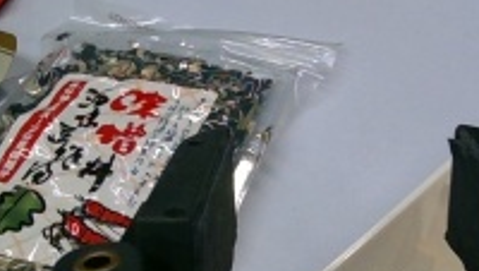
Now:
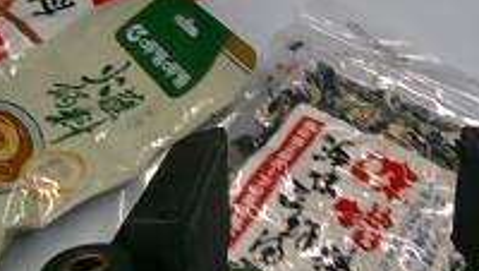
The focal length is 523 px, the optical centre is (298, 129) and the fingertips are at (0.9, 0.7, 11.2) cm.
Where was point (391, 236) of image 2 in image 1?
[144, 140]
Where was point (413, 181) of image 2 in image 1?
[162, 102]
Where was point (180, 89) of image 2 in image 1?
out of view
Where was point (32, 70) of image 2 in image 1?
out of view
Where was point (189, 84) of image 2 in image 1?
out of view
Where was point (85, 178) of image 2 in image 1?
out of view
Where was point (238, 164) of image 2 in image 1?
[10, 123]
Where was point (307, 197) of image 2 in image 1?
[73, 132]
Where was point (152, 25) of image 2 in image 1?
out of view
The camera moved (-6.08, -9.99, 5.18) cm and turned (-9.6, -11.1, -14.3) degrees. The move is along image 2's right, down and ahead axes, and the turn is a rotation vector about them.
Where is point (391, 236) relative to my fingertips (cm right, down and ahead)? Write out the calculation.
Same point in image 1: (144, 140)
Lens distortion: small
Without the rotation = (144, 140) rotated by (9.6, 11.1, 14.3) degrees = (260, 28)
Disparity in y = 28 - 236 = -208 px
Pixels from centre = 28 - 129 = -101 px
Depth = (focal length × move down - pixels from centre × move ahead) / disparity = (523 × (-9.99) - (-101) × 5.18) / (-208) = (-5224.77 - (-523.18)) / (-208) = -4701.59 / (-208) = 22.6 cm
Right of the camera = (x - centre x) × depth / focal length = (391 - 298) × 22.6 / 523 = 4.0 cm
Down from the camera = (y - centre y) × depth / focal length = (236 - 129) × 22.6 / 523 = 4.6 cm
From the fingertips = (right, down, depth) - fingertips = (4.0, 4.6, 22.6) - (0.9, 0.7, 11.2) = (3.1, 3.9, 11.4) cm
Between the fingers? no
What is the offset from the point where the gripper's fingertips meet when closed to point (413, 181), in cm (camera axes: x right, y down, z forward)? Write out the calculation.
Same point in image 1: (162, 102)
Lens distortion: small
Without the rotation = (162, 102) rotated by (9.6, 11.1, 14.3) degrees = (285, -5)
Disparity in y = -5 - 181 = -186 px
Pixels from centre = -5 - 129 = -134 px
Depth = (focal length × move down - pixels from centre × move ahead) / disparity = (523 × (-9.99) - (-134) × 5.18) / (-186) = (-5224.77 - (-694.12)) / (-186) = -4530.65 / (-186) = 24.4 cm
Right of the camera = (x - centre x) × depth / focal length = (413 - 298) × 24.4 / 523 = 5.4 cm
Down from the camera = (y - centre y) × depth / focal length = (181 - 129) × 24.4 / 523 = 2.4 cm
From the fingertips = (right, down, depth) - fingertips = (5.4, 2.4, 24.4) - (0.9, 0.7, 11.2) = (4.5, 1.7, 13.2) cm
Between the fingers? no
